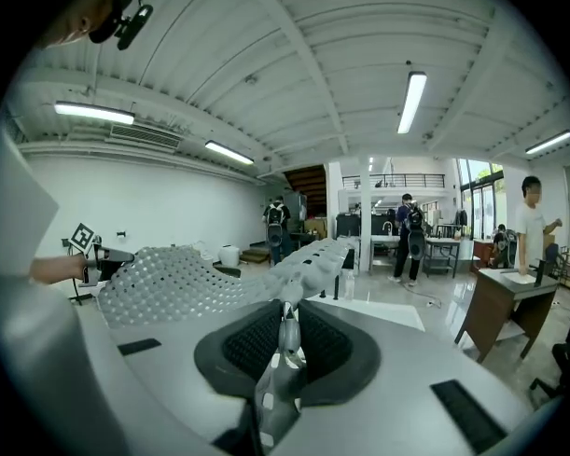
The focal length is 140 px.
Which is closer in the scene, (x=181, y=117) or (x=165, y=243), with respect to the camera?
(x=181, y=117)

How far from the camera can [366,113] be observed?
66.91 inches

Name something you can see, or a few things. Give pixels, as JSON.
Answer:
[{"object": "mat", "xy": [166, 277]}]

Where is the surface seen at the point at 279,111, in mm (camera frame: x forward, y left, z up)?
(1876, 103, 1853)

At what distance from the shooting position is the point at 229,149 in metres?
2.39

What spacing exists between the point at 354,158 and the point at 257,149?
2238 millimetres

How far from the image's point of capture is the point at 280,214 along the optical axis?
2908 mm

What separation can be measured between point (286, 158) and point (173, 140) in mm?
2704

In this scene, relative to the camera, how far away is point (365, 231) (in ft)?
9.21

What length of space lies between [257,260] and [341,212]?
3171 mm

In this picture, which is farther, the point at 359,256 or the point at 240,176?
the point at 240,176

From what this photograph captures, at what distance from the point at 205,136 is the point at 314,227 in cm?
314.9

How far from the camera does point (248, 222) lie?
477.1 cm

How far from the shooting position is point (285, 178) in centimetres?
474.5

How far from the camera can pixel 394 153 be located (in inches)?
94.81

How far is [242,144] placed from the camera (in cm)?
276.3

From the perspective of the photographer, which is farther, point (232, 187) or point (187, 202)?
point (232, 187)

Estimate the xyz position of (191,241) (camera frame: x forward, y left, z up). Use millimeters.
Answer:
(3066, 2260, -305)
